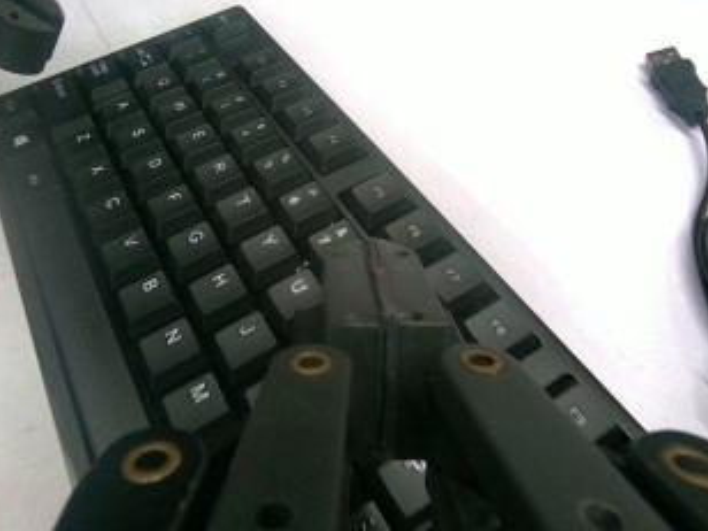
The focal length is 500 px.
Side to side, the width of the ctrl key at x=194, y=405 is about 0.6 inches.
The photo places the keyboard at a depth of 7.0 inches.
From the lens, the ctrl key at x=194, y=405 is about 5.0 inches away.
